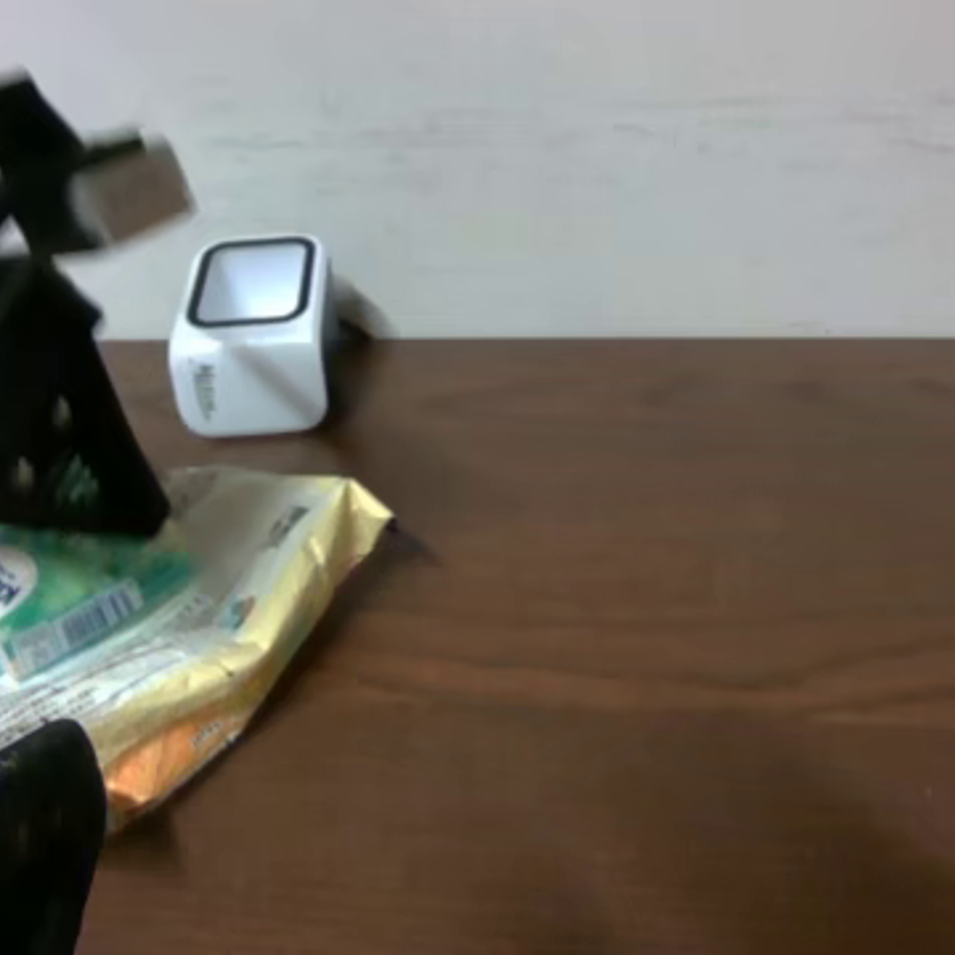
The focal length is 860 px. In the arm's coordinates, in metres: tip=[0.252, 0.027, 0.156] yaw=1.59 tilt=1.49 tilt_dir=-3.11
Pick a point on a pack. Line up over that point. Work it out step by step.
Pack: pixel (210, 637)
Going straight down, the gripper lands: below the image
Gap right in the image ≈ -0.119 m
Gap up in the image ≈ 0.171 m
Image right, in the arm's axes = (cos(yaw), sin(yaw)) = (cos(1.59), sin(1.59)) = (-0.019, 1.000)
Image up, in the arm's axes = (-sin(yaw), cos(yaw)) = (-1.000, -0.019)
Move = gap right × image right + gap up × image up = -0.119 × (-0.019, 1.000) + 0.171 × (-1.000, -0.019) = (-0.169, -0.122) m
Target = tip + move = (0.252, 0.027) + (-0.169, -0.122) = (0.083, -0.095) m
Distance to move = √((-0.169)² + (-0.122)²) = 0.208 m
Lined up before the move (within 0.02 m)? 0.208 ≥ 0.02, so no
